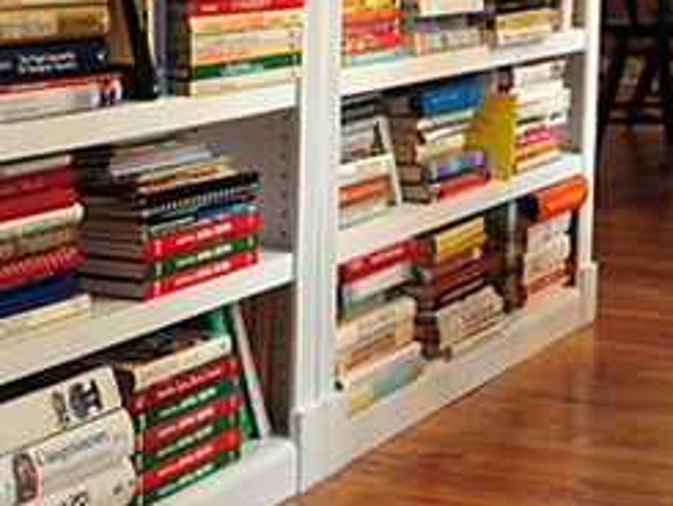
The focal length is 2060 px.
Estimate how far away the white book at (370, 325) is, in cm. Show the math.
Endpoints: (334, 339), (415, 304)
True span ≈ 14.0 cm
Apparent span = √((415 − 334)² + (339 − 304)²) = 88 px
Distance = focal length × true span / apparent span = 2060 × 14.0 / 88 = 327.7 cm
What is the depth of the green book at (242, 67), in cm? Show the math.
Endpoints: (169, 70), (300, 57)
True span ≈ 17.7 cm
Apparent span = √((300 − 169)² + (70 − 57)²) = 132 px
Distance = focal length × true span / apparent span = 2060 × 17.7 / 132 = 276.2 cm
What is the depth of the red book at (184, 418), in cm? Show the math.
Endpoints: (135, 444), (242, 398)
True span ≈ 15.5 cm
Apparent span = √((242 − 135)² + (444 − 398)²) = 116 px
Distance = focal length × true span / apparent span = 2060 × 15.5 / 116 = 275.3 cm
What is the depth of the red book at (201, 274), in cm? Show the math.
Endpoints: (145, 292), (259, 254)
True span ≈ 15.9 cm
Apparent span = √((259 − 145)² + (292 − 254)²) = 120 px
Distance = focal length × true span / apparent span = 2060 × 15.9 / 120 = 272.9 cm
